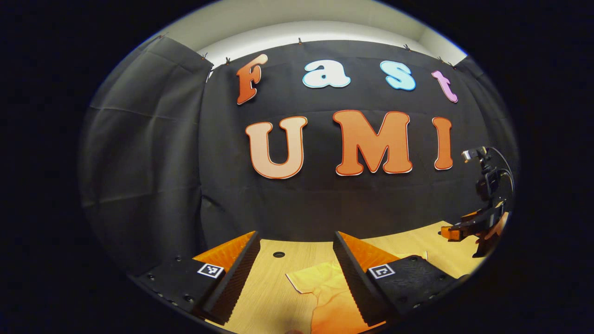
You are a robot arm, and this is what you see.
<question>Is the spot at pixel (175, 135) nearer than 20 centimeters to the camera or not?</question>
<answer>no</answer>
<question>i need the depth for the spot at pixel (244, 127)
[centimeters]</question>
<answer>Depth: 69.5 centimeters.</answer>
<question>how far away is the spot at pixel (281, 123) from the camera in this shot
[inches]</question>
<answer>Its depth is about 25.9 inches.</answer>
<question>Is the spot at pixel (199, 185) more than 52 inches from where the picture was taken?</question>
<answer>no</answer>
